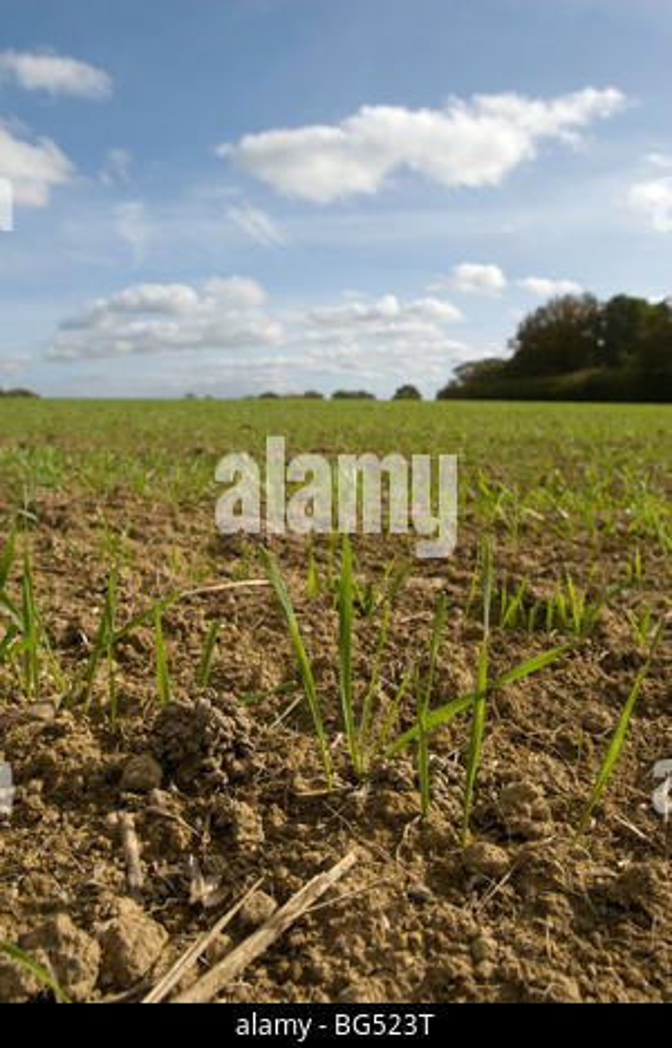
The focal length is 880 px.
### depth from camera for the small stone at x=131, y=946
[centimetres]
28.1 centimetres.

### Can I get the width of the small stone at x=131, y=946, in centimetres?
2.6 centimetres.

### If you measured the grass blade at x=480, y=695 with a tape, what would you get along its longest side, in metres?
0.108 metres.

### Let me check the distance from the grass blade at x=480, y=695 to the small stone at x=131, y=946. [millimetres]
139 millimetres.

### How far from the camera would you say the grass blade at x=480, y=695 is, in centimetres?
30.4 centimetres.

